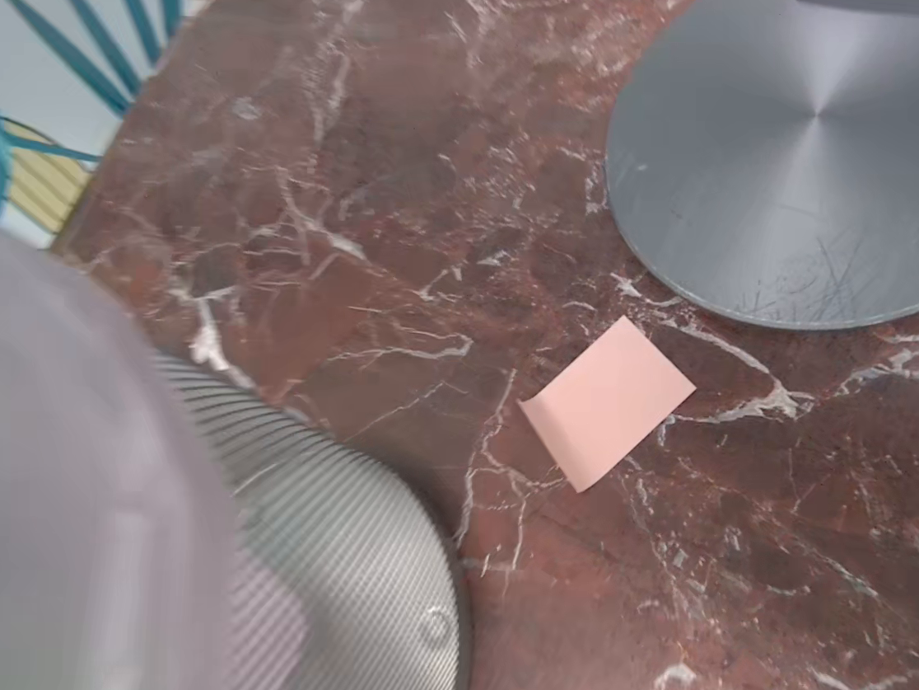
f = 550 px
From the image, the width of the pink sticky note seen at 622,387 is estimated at 69 millimetres.
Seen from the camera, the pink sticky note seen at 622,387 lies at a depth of 267 millimetres.
